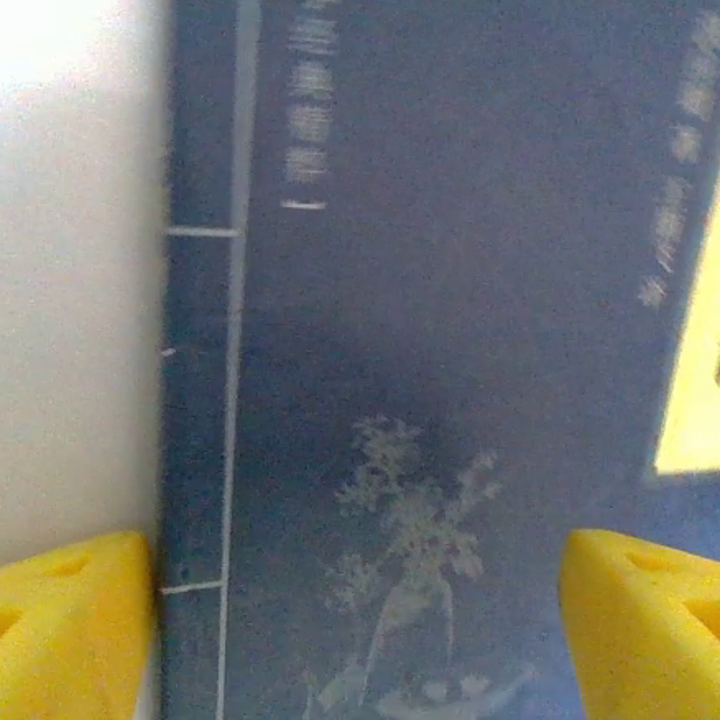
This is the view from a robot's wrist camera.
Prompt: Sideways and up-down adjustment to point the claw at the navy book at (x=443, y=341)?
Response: Adjust 12 millimetres to the right and 31 millimetres up.

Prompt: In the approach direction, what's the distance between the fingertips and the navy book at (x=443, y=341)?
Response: Around 10 millimetres to go.

